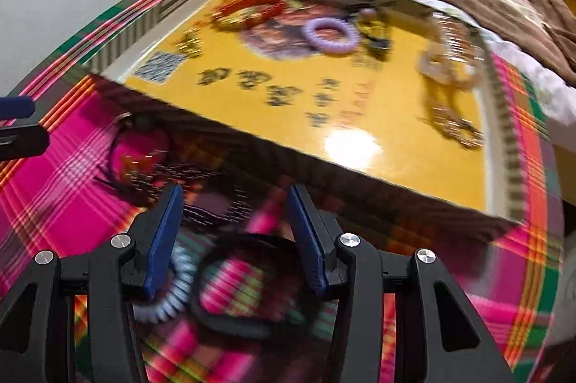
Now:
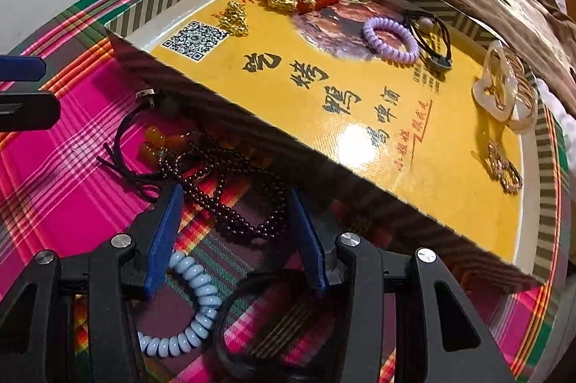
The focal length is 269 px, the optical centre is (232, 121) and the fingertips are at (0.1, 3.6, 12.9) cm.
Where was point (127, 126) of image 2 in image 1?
[113, 144]
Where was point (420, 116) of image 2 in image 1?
[361, 96]
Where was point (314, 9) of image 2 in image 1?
[259, 22]
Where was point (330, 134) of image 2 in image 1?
[276, 124]
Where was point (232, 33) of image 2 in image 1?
[190, 56]
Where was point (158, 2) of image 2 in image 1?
[125, 39]
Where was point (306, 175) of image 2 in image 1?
[257, 160]
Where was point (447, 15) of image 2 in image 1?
[386, 1]
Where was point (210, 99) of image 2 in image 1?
[175, 112]
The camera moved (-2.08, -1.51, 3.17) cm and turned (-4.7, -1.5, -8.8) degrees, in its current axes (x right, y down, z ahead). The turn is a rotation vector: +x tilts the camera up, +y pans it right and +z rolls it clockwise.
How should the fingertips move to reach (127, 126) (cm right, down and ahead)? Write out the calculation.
Same point in image 1: (113, 144)
Lens distortion: small
With the camera's turn undone = (113, 144) rotated by (4.7, 1.5, 8.8) degrees = (121, 104)
Disparity in y = 104 − 126 = -22 px
Pixels from centre = 104 − 121 = -17 px
Depth = (focal length × move down − pixels from centre × move ahead) ÷ disparity = (269 × (-1.51) − (-17) × 3.17) ÷ (-22) = (-406.19 − (-53.89)) ÷ (-22) = -352.3 ÷ (-22) = 16.0 cm
Right of the camera ≈ -6.6 cm
Down from the camera ≈ 0.3 cm
Offset = (right, down, depth) − fingertips = (-6.6, 0.3, 16.0) − (0.1, 3.6, 12.9) = (-6.7, -3.3, 3.1) cm
Between the fingers? no
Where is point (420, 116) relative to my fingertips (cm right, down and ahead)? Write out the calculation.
Same point in image 1: (361, 96)
Lens distortion: too large to triangulate
Depth ≈ 14.4 cm
Right of the camera ≈ 12.2 cm
Down from the camera ≈ -0.3 cm
Offset = (right, down, depth) − fingertips = (12.2, -0.3, 14.4) − (0.1, 3.6, 12.9) = (12.1, -3.9, 1.5) cm
Between the fingers? no
